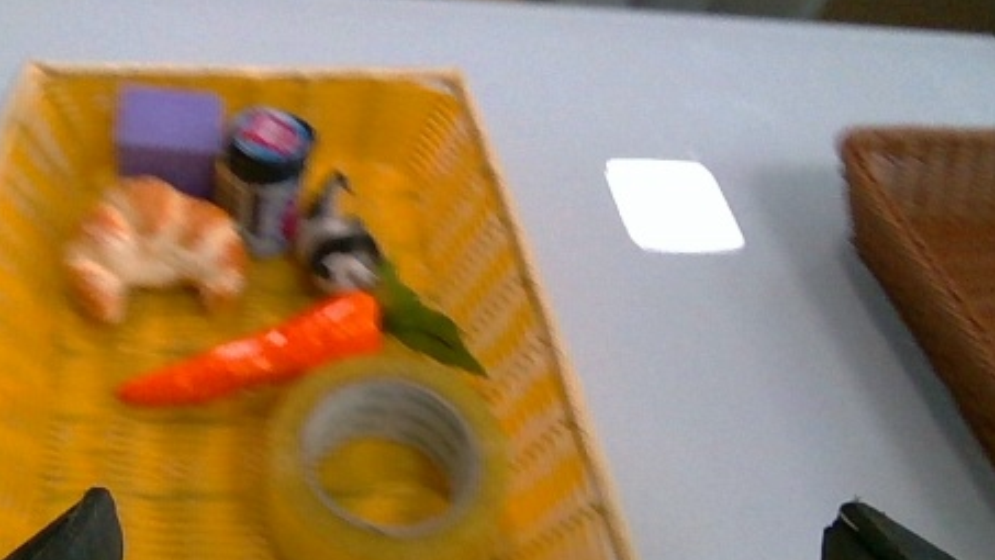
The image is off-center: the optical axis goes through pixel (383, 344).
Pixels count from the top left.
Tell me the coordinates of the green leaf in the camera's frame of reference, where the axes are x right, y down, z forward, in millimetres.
(22, -7, 467)

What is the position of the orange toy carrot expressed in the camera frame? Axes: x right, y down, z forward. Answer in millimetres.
(-21, -9, 453)

